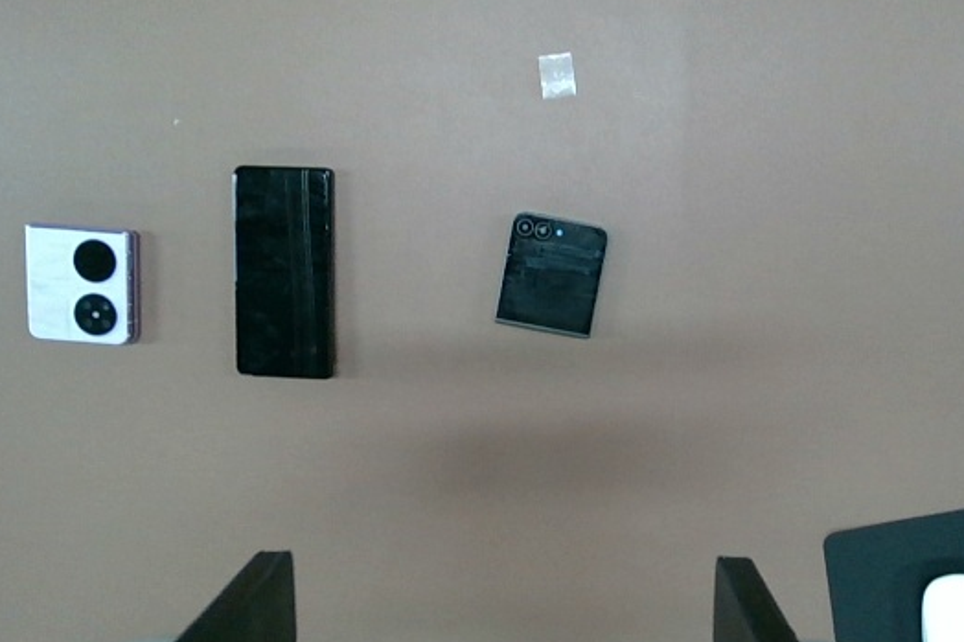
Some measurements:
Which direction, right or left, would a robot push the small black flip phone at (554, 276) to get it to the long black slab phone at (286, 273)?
Left.
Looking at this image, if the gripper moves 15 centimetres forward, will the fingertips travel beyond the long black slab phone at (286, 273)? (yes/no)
No.
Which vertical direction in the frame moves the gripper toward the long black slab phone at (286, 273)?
Up.
